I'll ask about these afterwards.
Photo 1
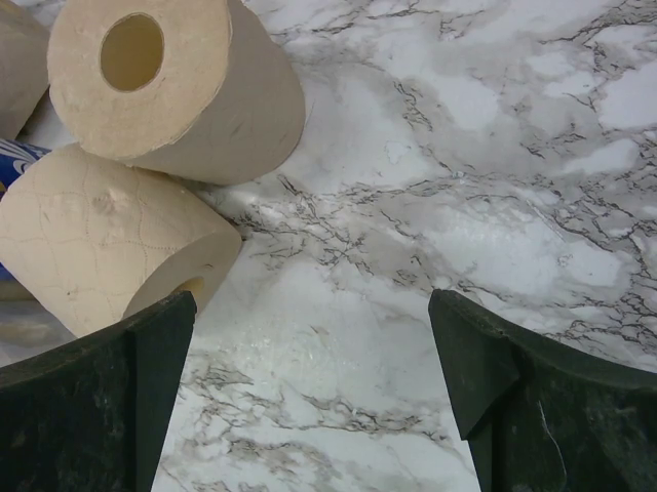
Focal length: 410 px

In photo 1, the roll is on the left.
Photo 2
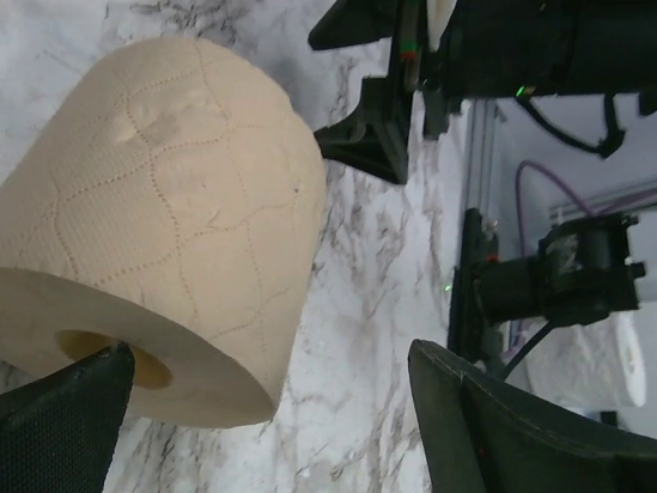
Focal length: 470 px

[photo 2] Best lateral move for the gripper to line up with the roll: left.
